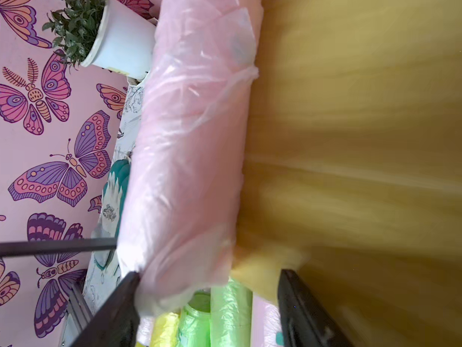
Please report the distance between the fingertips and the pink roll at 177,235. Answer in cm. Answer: 2.3 cm.
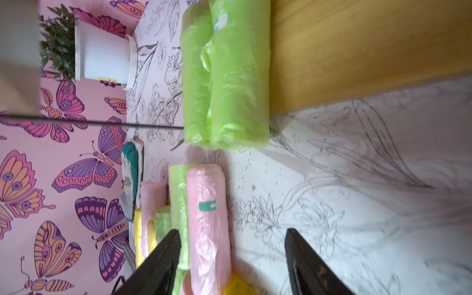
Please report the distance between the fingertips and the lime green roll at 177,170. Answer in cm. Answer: 16.1 cm.
